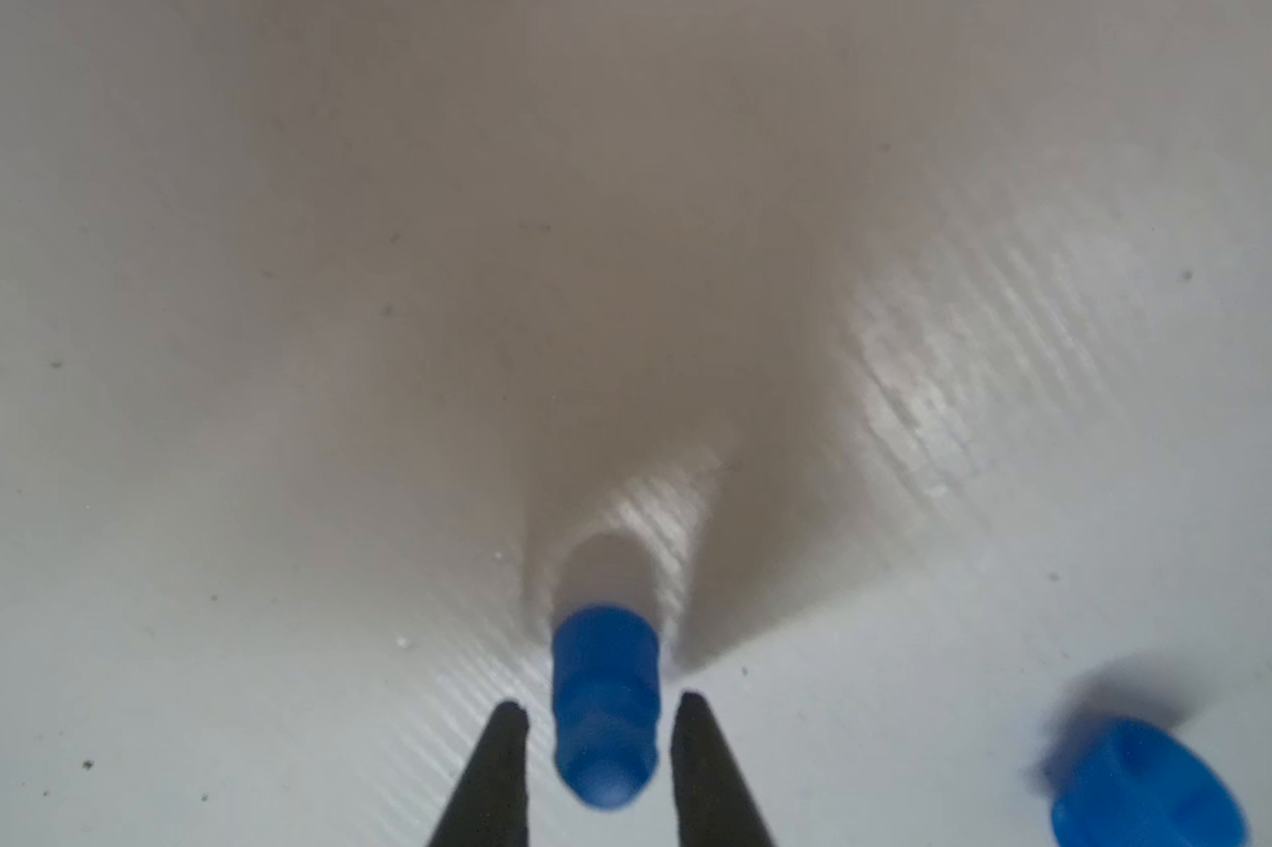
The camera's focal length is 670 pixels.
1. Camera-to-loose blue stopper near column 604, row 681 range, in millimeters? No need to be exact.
About 91 mm.
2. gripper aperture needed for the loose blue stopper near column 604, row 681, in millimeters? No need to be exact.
About 15 mm.
